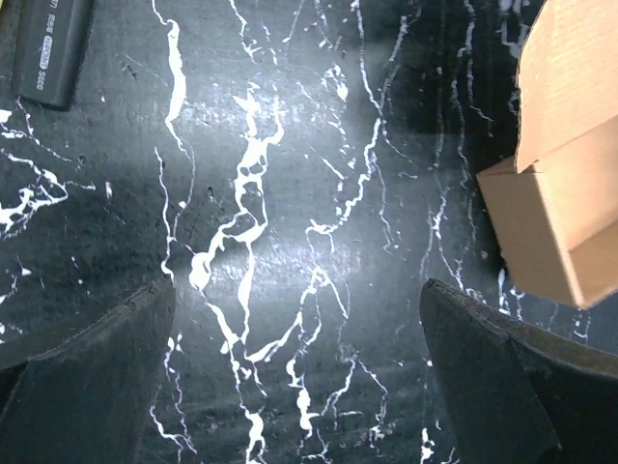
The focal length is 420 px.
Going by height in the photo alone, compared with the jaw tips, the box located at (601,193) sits higher.
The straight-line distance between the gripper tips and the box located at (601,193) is 296 millimeters.
